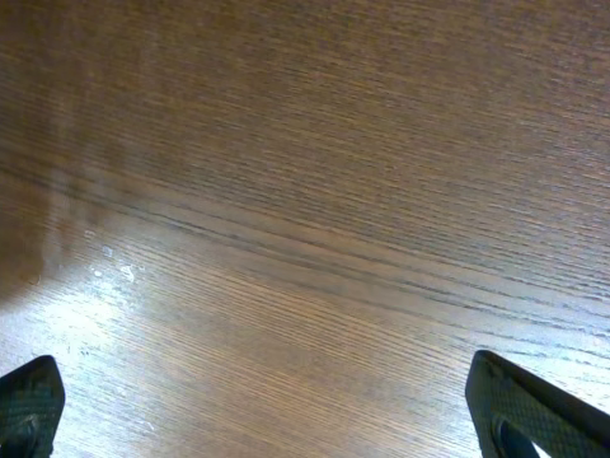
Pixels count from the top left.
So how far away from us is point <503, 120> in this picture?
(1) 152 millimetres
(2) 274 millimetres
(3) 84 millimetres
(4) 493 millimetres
(1) 152 millimetres
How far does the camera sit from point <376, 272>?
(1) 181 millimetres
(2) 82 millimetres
(1) 181 millimetres
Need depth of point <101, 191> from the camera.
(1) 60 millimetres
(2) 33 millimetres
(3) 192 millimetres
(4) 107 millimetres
(3) 192 millimetres
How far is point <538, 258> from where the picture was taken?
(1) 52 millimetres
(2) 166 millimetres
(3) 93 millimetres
(2) 166 millimetres
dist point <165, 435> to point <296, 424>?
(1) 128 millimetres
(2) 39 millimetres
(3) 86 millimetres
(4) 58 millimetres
(3) 86 millimetres
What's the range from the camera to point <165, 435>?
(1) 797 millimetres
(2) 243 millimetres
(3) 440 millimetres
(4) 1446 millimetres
(2) 243 millimetres
